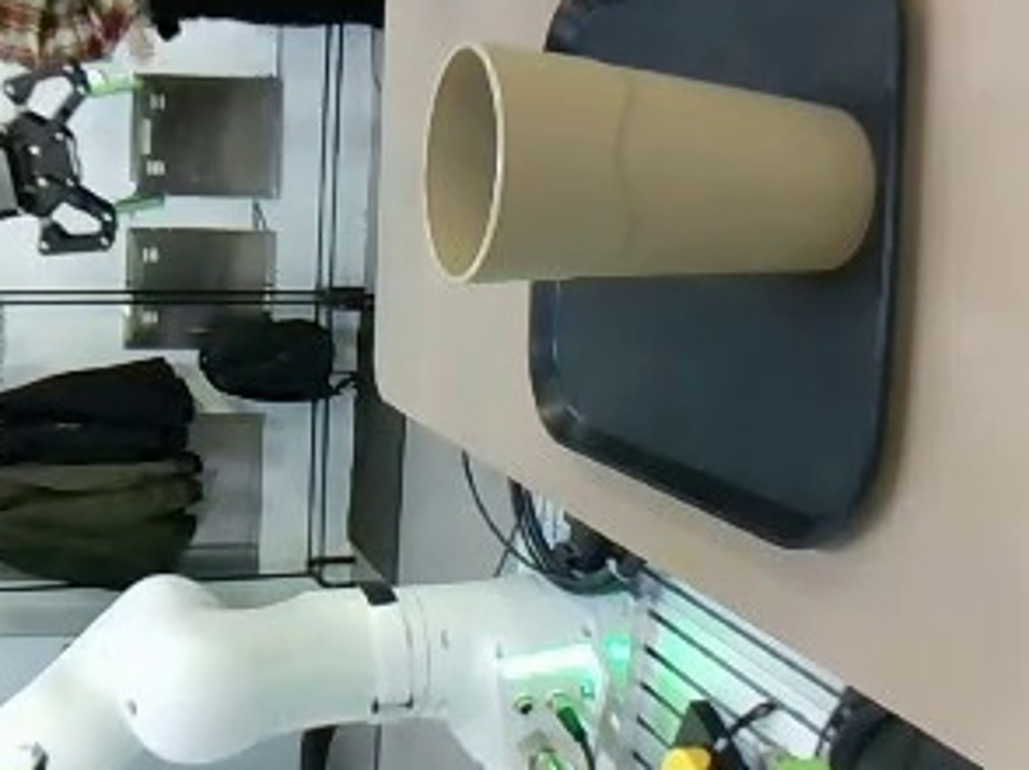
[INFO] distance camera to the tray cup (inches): 16
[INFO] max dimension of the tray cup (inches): 7
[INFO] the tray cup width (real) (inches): 3
